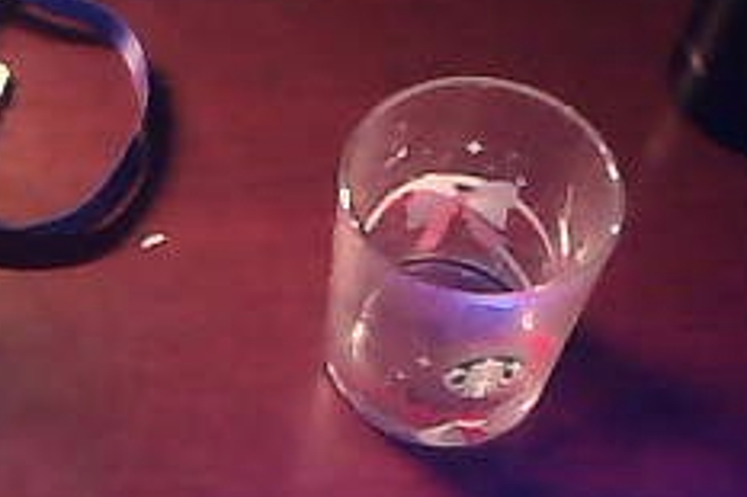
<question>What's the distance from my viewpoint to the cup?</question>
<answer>Around 45.9 centimeters.</answer>
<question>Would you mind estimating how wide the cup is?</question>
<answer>Around 7.5 centimeters.</answer>
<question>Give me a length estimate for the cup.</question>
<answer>Around 11.4 centimeters.</answer>
